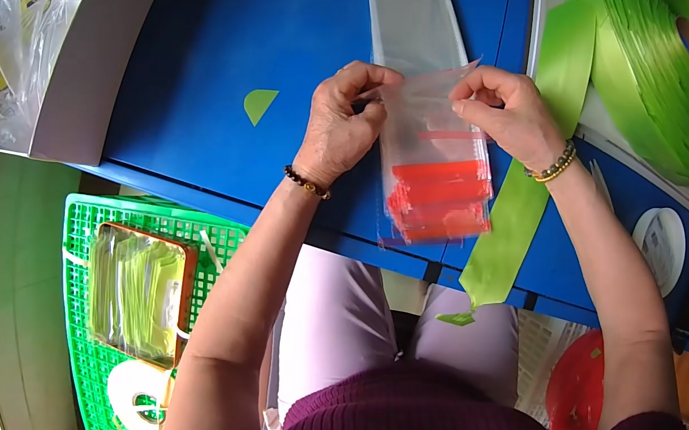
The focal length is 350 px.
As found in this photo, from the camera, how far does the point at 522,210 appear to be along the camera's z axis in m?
0.349

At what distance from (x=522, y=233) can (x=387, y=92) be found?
0.211m

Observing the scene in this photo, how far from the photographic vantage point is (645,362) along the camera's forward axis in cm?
18.4

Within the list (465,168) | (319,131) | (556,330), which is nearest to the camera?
(319,131)

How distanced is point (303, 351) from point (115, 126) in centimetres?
38.3

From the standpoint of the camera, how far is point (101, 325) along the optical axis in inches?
19.90

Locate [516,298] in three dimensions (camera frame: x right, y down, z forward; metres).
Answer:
(0.197, 0.094, 0.355)

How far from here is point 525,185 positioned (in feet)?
1.140

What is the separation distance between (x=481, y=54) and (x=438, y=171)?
15.2 centimetres

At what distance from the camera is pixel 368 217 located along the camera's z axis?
35.1cm

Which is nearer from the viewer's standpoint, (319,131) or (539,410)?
(319,131)

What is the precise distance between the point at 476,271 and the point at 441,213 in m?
0.077

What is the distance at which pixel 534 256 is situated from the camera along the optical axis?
0.353m

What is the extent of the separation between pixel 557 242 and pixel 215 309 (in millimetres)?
370

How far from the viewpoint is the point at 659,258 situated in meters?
0.343

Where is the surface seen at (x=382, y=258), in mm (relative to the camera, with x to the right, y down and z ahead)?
(38, 44, 350)

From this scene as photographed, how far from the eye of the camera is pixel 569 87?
293 millimetres

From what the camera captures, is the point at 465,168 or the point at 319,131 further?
the point at 465,168

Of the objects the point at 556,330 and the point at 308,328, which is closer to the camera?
the point at 308,328

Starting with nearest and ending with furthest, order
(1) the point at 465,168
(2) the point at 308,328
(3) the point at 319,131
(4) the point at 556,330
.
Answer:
(3) the point at 319,131, (1) the point at 465,168, (2) the point at 308,328, (4) the point at 556,330

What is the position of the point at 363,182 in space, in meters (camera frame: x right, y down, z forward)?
(0.019, -0.032, 0.350)

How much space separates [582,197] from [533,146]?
61 mm

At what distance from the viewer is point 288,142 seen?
347mm
